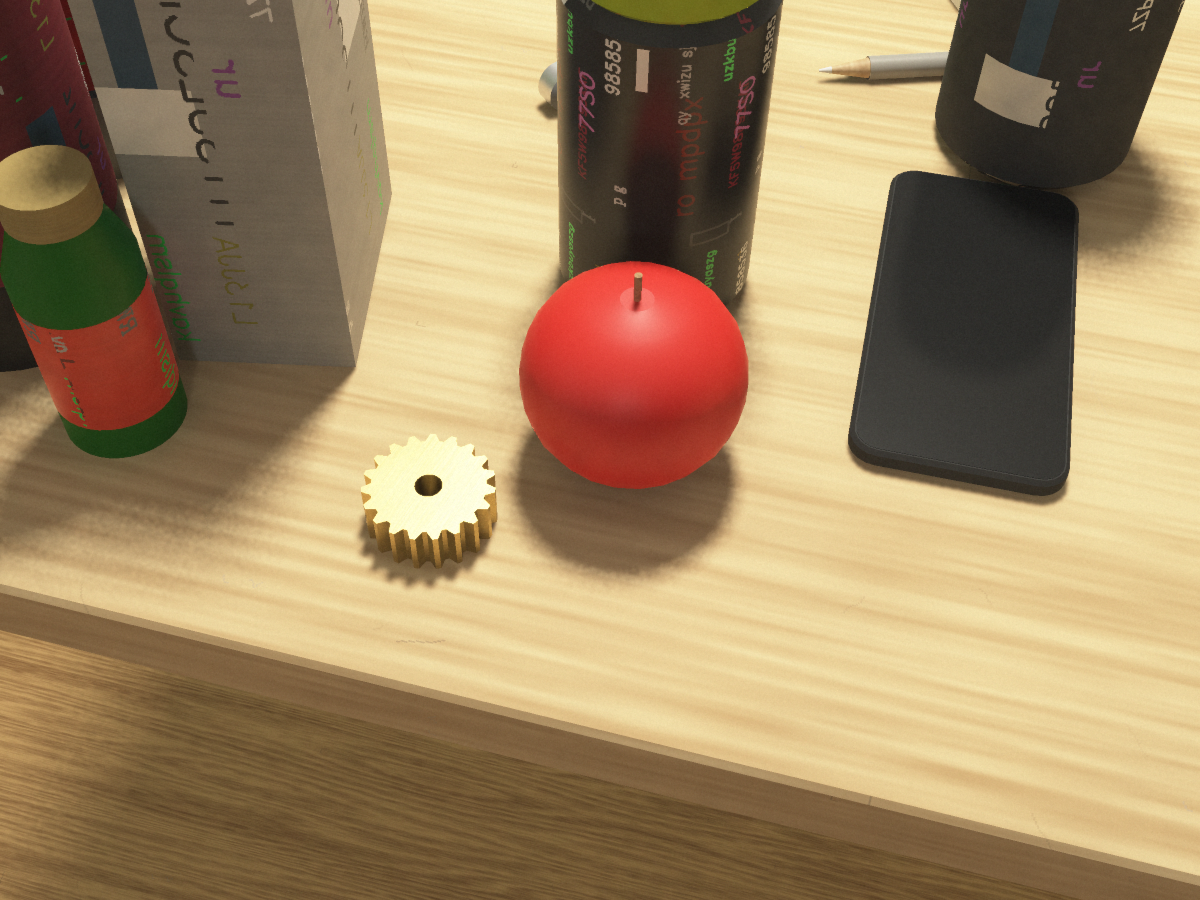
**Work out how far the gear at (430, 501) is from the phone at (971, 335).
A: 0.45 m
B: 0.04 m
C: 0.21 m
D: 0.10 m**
C

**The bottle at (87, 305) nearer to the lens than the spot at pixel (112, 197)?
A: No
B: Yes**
B

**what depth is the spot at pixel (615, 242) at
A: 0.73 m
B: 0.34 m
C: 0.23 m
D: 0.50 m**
D

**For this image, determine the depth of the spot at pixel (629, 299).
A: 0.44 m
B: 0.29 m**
A

